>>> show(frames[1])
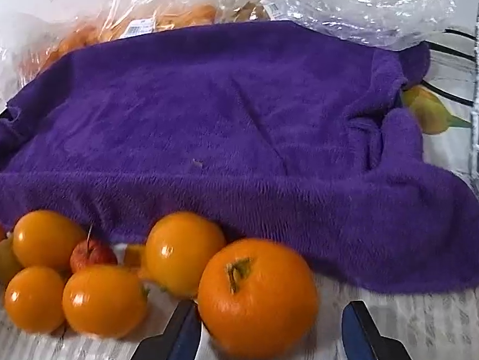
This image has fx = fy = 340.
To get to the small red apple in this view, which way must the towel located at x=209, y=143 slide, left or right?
Left
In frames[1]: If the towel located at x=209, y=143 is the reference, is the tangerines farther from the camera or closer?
Closer
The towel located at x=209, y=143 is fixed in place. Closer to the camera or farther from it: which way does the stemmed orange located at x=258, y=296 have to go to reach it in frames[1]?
Farther
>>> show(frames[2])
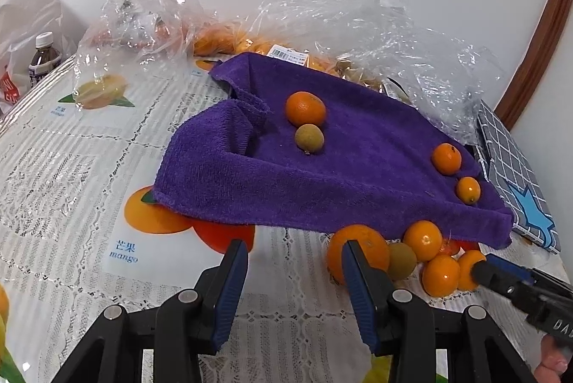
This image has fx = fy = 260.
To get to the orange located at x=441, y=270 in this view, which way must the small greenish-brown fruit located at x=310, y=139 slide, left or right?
Right
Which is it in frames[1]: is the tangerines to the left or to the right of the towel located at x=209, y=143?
Left
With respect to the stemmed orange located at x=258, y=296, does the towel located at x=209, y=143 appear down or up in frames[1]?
Up
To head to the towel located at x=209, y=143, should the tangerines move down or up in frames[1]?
Up
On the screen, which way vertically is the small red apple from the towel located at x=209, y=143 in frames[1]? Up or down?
Down
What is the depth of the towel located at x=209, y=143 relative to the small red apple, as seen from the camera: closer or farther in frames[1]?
Farther
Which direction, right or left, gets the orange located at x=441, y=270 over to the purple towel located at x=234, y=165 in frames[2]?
Left
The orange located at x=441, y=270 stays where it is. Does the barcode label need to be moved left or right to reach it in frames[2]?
Right
